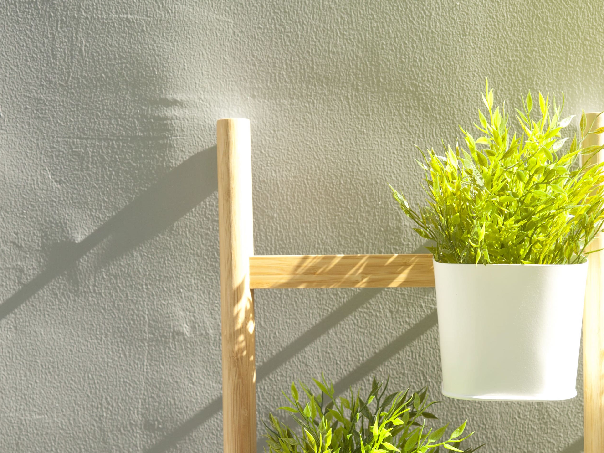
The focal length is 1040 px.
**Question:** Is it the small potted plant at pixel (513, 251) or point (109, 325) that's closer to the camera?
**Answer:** The small potted plant at pixel (513, 251).

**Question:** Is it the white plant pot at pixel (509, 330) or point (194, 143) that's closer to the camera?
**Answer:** The white plant pot at pixel (509, 330).

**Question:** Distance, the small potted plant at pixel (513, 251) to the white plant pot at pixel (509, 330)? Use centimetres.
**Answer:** 7 centimetres.

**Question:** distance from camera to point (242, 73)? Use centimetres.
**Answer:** 113 centimetres.

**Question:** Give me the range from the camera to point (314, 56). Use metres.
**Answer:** 1.13 metres.

